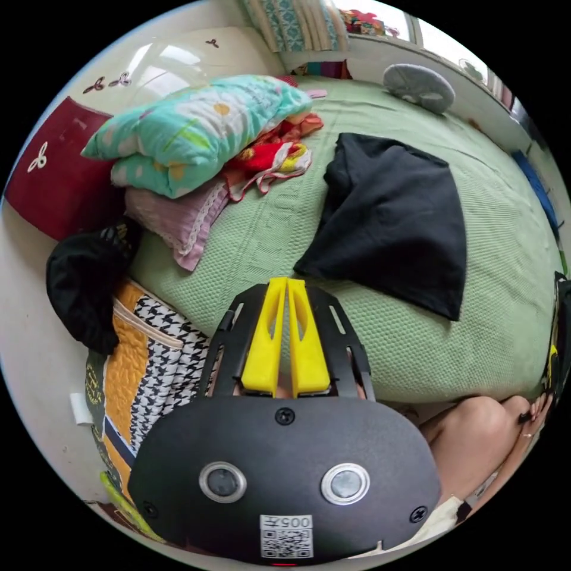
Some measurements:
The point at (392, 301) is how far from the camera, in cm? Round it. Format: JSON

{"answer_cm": 23}

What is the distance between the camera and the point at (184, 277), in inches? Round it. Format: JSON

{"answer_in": 11}

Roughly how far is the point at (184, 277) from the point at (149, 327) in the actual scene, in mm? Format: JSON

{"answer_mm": 132}

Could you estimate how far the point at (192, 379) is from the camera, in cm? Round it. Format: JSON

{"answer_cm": 31}

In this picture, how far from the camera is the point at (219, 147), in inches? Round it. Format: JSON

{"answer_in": 7}

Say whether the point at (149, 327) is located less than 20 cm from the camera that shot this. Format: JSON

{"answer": false}

